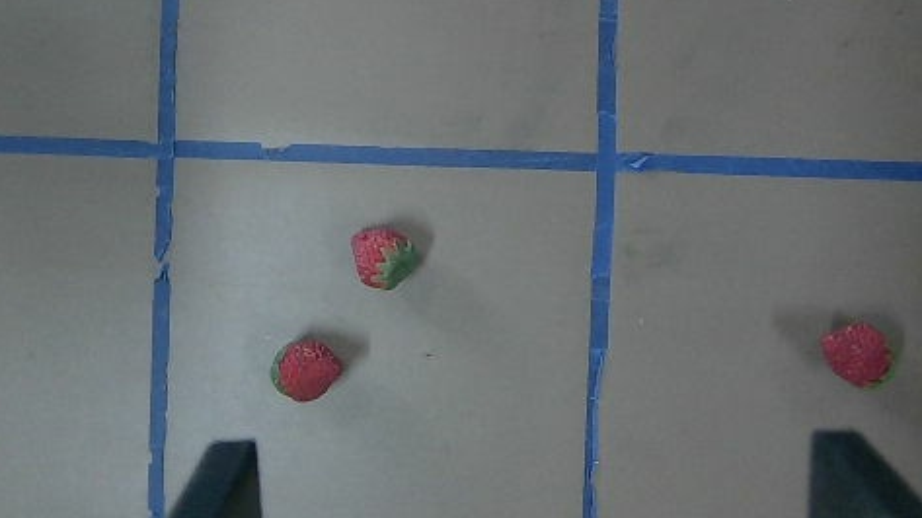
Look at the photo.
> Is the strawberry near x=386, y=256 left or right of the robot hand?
Left
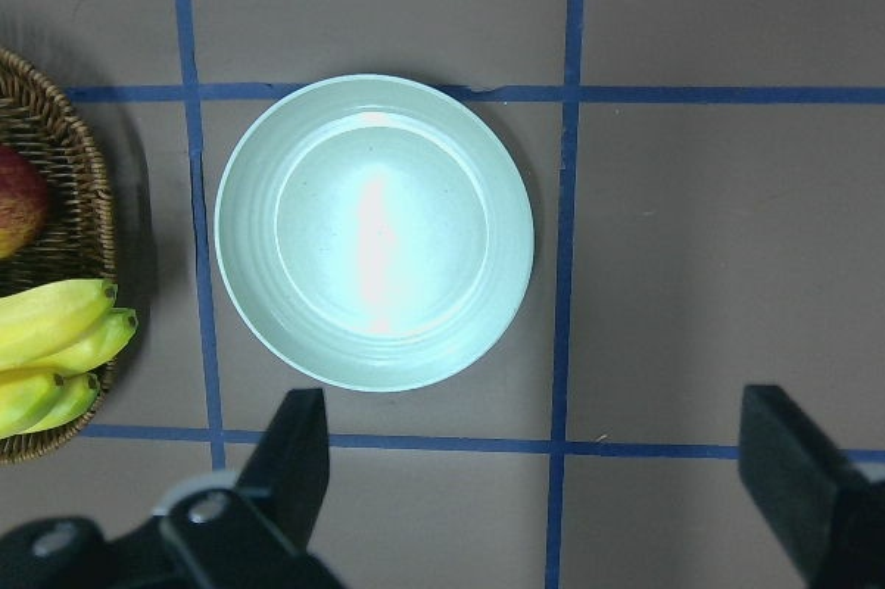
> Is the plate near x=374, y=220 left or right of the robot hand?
Left
